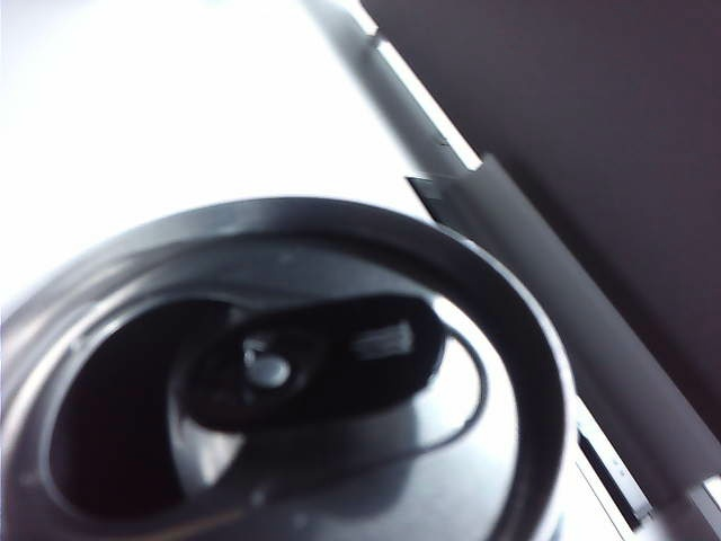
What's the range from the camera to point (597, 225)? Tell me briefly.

Point (597, 225) appears at a camera distance of 0.498 meters.

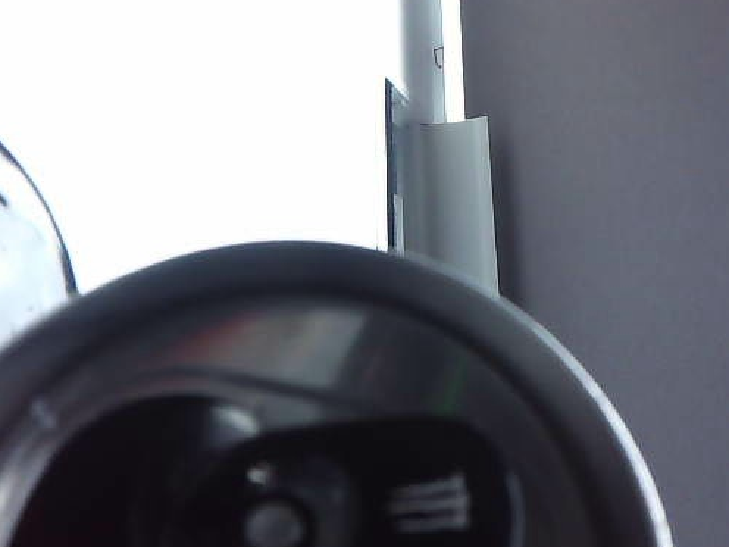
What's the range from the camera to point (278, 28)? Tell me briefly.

Point (278, 28) appears at a camera distance of 0.375 meters.

